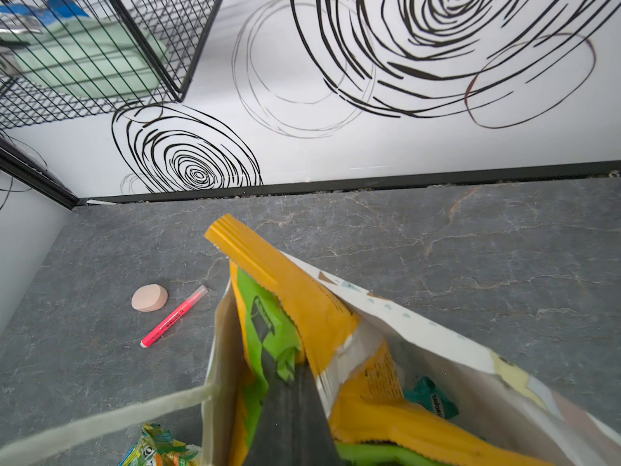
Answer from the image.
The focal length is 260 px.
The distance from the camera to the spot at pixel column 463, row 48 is 317 millimeters.
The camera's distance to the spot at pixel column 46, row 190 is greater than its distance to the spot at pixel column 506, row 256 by 246 millimeters.
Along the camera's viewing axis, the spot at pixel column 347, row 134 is 434 millimeters out.
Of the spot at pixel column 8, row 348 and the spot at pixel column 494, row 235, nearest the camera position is the spot at pixel column 494, row 235.
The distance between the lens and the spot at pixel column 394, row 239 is 420 millimeters.
